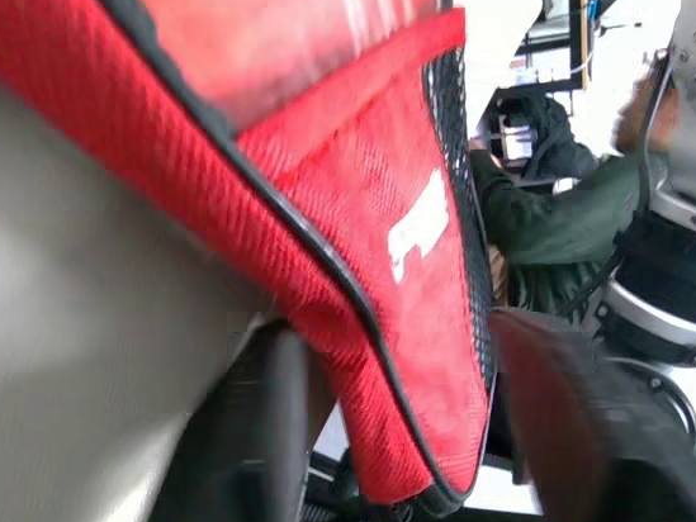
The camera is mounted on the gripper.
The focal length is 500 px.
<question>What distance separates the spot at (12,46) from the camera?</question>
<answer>About 7.3 cm</answer>
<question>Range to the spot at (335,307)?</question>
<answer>About 8.6 cm</answer>
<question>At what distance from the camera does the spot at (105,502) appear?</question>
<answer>About 8.8 cm</answer>
